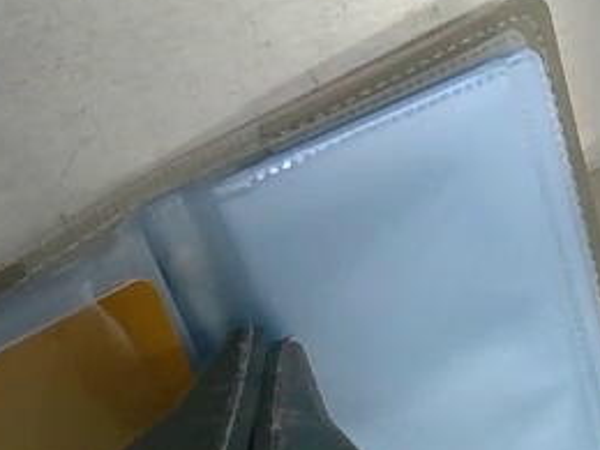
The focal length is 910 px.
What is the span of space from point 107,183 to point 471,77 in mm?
60

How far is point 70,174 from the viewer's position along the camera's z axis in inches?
5.33

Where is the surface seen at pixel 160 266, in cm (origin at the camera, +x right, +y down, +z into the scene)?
(-2.1, 0.6, 13.9)

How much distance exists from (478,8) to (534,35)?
0.050ft

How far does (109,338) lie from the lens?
0.433 feet

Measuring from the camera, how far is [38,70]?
13.0cm

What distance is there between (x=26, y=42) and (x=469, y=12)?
0.081 m

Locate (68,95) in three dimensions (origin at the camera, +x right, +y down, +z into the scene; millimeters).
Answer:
(-34, -19, 133)

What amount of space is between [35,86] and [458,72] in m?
0.066

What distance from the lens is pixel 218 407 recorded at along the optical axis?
10.7 cm

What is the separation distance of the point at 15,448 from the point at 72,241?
32 mm

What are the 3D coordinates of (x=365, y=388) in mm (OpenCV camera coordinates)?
(11, 28, 156)

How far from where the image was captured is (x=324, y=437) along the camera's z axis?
0.098 meters

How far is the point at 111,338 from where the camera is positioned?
0.434 feet

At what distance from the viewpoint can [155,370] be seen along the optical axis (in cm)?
13.6

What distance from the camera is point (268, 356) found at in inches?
5.21

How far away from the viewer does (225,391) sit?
11.3 centimetres
